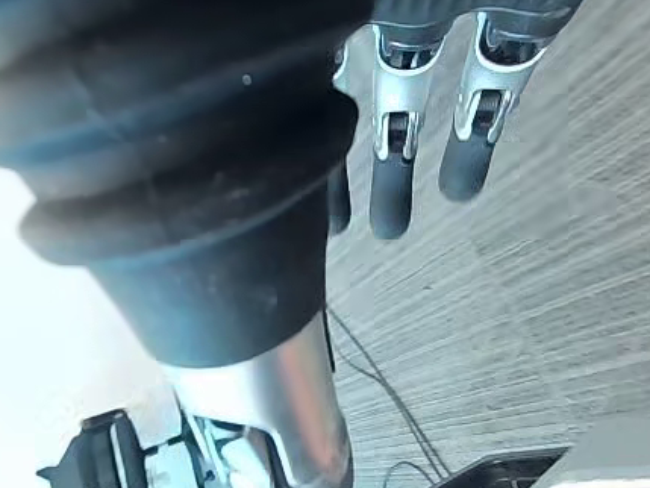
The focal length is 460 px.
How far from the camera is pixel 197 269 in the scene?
69mm

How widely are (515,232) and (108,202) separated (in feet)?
2.529

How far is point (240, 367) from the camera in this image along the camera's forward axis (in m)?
0.084

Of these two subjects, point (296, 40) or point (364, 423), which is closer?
point (296, 40)

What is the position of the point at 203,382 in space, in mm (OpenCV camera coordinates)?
(-23, 26, 85)

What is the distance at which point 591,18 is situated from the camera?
617mm

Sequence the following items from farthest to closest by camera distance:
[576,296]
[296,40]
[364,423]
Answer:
[364,423]
[576,296]
[296,40]

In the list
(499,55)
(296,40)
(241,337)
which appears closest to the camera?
(296,40)

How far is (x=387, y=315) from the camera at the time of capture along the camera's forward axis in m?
1.019

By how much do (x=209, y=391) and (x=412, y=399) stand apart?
993mm

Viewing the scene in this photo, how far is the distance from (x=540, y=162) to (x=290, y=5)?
0.728 metres

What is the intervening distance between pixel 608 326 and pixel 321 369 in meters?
0.704

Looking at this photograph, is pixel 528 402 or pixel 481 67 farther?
pixel 528 402

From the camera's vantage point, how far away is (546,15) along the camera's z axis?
4.38 inches

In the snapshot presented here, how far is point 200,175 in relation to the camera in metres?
0.060

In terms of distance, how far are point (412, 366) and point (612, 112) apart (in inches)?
23.05

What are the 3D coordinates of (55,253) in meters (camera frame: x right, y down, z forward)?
(-0.041, 0.002, 0.065)

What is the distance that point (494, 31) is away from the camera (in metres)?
0.136

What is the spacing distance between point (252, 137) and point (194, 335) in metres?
0.036

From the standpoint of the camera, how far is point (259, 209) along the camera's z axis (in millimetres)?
66

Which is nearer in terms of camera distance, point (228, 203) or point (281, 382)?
point (228, 203)

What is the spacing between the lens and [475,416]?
899mm

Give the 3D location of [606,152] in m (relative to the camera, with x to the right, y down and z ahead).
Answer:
(0.358, -0.119, 0.639)
